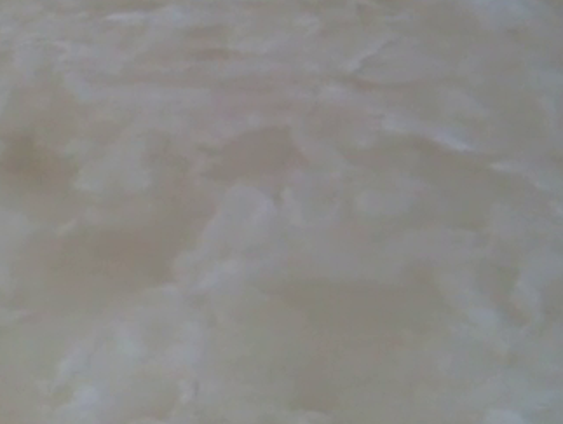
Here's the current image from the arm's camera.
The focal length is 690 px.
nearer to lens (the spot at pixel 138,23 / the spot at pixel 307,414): spot at pixel 307,414
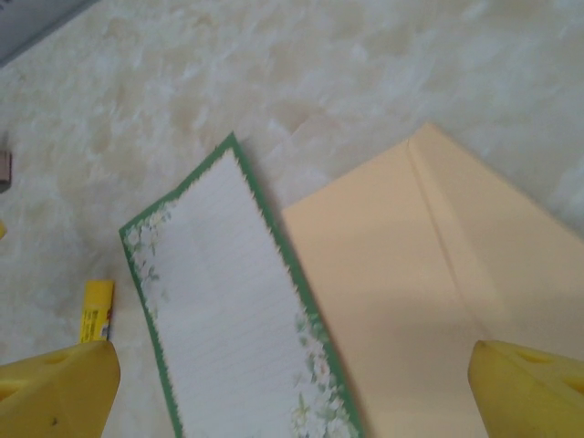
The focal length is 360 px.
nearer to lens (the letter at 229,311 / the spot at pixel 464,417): spot at pixel 464,417
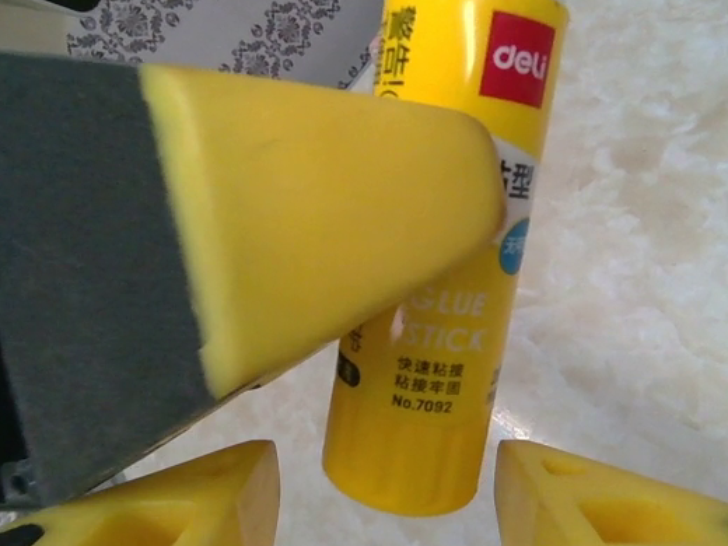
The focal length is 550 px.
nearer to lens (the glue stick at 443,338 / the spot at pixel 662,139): glue stick at 443,338
